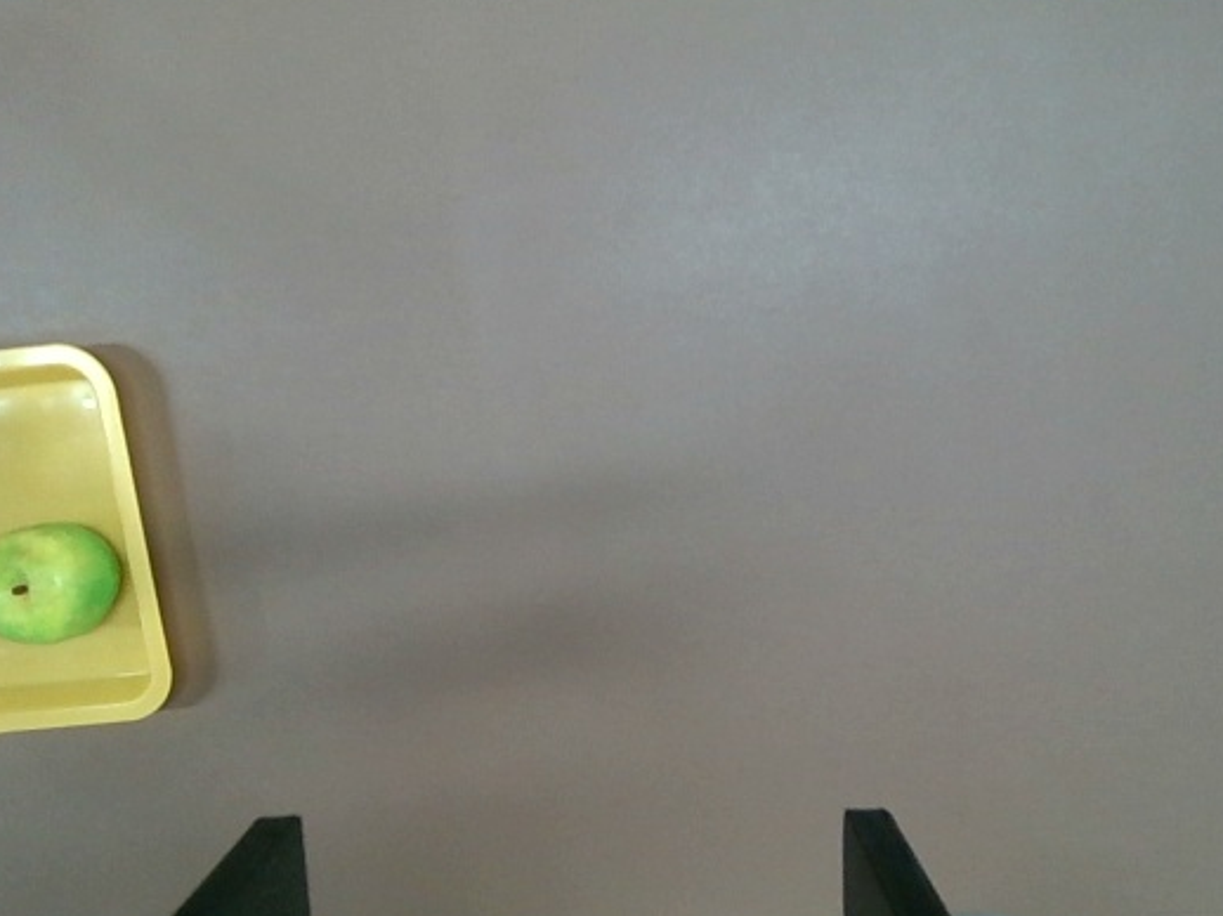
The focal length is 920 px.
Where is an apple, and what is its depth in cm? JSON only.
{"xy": [48, 584], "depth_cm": 58.5}
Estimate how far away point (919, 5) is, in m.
0.565
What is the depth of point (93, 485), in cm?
63.6
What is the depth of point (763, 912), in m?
0.679
